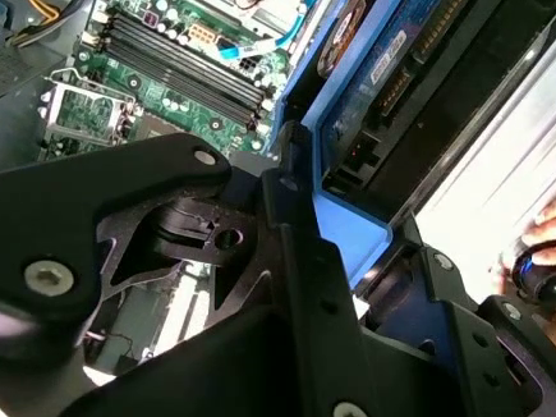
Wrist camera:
Query: Camera distance of the point at (68, 12) (cm)? Digits only.
Result: 39.0
Query: How much deeper does the point at (28, 88) sit in the image than the point at (292, 337) (cm)? Digits only.
Result: 30.8
Query: Identify the one closer to the camera: the point at (63, 172) or the point at (7, 1).
Result: point at (63, 172)
Query: Is it more than 9 cm from the camera to the point at (525, 0)?
Result: Yep
Query: What's the depth to the point at (246, 356) (cm)? Digits only.
Result: 7.6
